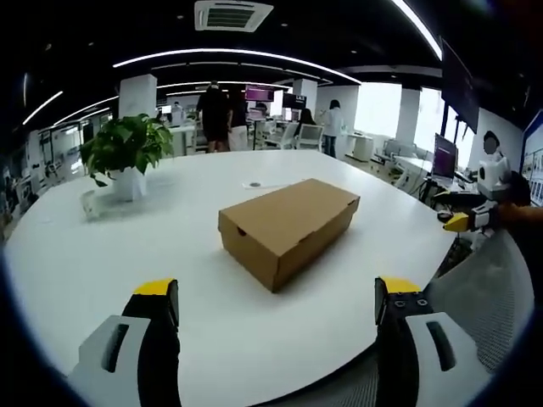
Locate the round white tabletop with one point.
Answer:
(102,255)

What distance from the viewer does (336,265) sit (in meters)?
0.34

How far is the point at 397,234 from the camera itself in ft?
1.43

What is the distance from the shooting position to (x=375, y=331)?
199 mm

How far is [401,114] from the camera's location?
373.7 cm

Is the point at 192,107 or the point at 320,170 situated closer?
the point at 320,170

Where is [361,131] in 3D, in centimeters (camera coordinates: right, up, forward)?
(273.8, 227.9, 504.7)

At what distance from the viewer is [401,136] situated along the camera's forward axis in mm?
3889

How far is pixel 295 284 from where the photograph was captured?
0.29 meters

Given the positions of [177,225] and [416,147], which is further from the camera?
[416,147]

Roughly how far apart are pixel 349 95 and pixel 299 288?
671.5 cm

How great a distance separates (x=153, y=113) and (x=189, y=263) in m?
5.90

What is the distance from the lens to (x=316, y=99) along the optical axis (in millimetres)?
6366

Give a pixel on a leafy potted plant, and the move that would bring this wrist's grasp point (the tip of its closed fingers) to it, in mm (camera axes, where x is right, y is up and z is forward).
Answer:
(127, 153), offset (-444, 197, 257)

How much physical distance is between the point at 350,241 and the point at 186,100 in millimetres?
7209

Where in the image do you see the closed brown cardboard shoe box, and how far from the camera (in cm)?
(287, 229), 28.3 cm

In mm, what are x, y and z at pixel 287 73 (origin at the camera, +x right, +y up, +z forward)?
(353, 4641, 5255)

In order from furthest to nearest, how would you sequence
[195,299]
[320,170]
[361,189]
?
[320,170] > [361,189] > [195,299]

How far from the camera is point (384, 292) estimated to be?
78 millimetres

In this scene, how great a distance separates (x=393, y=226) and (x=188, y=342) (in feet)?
1.91
